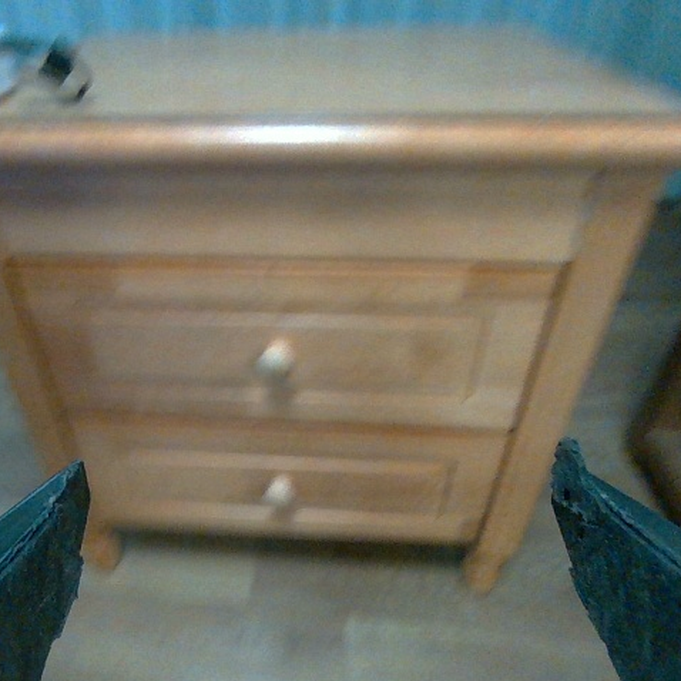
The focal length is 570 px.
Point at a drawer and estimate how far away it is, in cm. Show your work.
Position in the image: (406, 345)
Opposite edges: (35, 330), (533, 349)
Apparent span = sqrt((533 - 35)^2 + (349 - 330)^2) = 498 px
Physical span: about 36.1 cm
Depth = focal length * physical span / apparent span = 570 * 36.1 / 498 = 41.3 cm
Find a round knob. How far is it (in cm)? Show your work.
Position in the image: (277, 362)
Opposite edges: (264, 375), (290, 345)
Apparent span = sqrt((290 - 264)^2 + (375 - 345)^2) = 40 px
Physical span: about 3.0 cm
Depth = focal length * physical span / apparent span = 570 * 3.0 / 40 = 42.8 cm
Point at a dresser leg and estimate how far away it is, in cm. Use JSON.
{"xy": [482, 569], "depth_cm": 57.2}
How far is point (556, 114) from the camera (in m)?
0.32
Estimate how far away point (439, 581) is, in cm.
62.6
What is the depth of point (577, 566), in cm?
9.2
